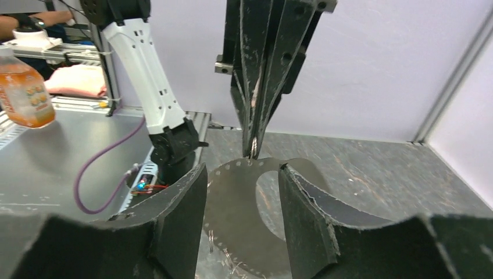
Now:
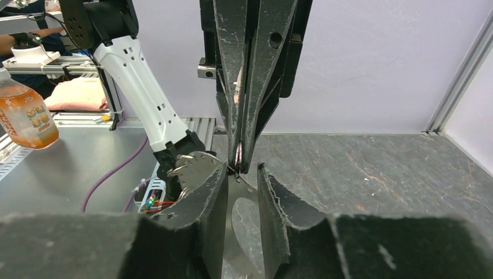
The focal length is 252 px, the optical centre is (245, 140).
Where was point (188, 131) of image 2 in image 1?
[185, 118]
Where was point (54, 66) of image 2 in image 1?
[55, 52]
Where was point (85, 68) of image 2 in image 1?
[86, 56]
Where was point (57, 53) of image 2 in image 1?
[59, 40]
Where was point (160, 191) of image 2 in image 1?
[152, 176]
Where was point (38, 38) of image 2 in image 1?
[41, 22]
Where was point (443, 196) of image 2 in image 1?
[421, 200]
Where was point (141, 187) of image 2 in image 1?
[133, 171]
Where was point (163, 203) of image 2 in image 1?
[154, 186]
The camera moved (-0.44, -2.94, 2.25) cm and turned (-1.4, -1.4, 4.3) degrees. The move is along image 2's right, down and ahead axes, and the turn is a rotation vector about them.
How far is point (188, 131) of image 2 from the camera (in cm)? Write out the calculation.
Same point in image 1: (185, 118)
Lens distortion: small
Without the rotation = (185, 118) rotated by (1.4, 1.4, -4.3) degrees = (190, 116)
Parallax in y = 116 - 131 = -15 px
Pixels from centre = 116 - 140 = -24 px
Depth = (focal length * move down - pixels from centre * move ahead) / parallax = (252 * (-2.94) - (-24) * 2.25) / (-15) = (-740.88 - (-54)) / (-15) = -686.88 / (-15) = 45.8 cm
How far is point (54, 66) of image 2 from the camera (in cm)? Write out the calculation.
Same point in image 1: (55, 52)
Lens distortion: small
Without the rotation = (55, 52) rotated by (1.4, 1.4, -4.3) degrees = (57, 61)
Parallax in y = 61 - 66 = -5 px, too small to triangulate
Depth ~ 105.9 cm
